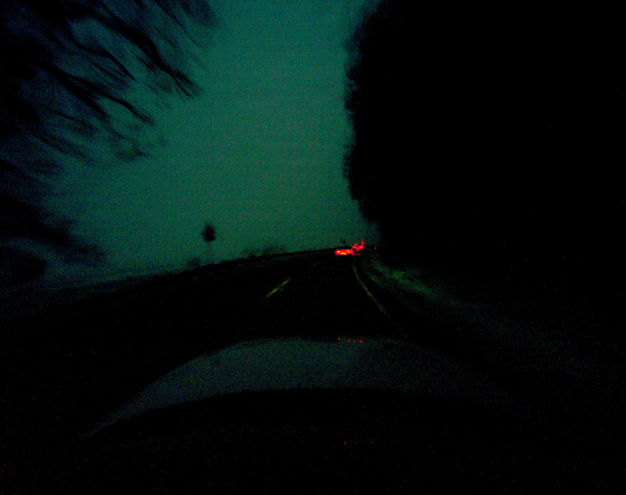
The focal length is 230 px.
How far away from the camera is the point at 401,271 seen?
546 inches

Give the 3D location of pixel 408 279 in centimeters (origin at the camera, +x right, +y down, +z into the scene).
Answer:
(444, 159, 1146)

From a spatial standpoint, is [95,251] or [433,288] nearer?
[433,288]

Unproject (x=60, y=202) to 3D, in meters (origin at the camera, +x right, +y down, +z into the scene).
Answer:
(-8.13, -1.36, 7.41)

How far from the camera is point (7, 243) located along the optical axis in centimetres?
1127

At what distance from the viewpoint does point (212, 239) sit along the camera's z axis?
13.1 metres

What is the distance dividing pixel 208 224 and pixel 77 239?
521cm

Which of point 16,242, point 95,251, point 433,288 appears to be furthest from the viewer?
point 16,242

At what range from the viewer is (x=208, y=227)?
13025mm

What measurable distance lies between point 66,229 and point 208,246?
17.8ft

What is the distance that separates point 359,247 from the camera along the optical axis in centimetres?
4214

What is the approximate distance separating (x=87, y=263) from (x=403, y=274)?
1653 centimetres

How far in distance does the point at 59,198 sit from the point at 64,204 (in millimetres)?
236

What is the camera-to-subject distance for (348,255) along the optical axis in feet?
97.8

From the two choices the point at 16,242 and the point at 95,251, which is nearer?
the point at 95,251

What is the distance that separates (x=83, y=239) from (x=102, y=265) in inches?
94.2

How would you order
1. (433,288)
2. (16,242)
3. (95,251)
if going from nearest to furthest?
(433,288)
(95,251)
(16,242)

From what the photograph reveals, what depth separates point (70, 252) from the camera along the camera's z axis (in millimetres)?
10494

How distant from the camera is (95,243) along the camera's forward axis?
459 inches

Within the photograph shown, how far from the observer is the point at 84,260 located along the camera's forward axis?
402 inches

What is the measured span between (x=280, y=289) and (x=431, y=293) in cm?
532

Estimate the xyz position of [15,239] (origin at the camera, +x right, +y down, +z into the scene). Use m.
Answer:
(-13.92, -0.30, 10.80)
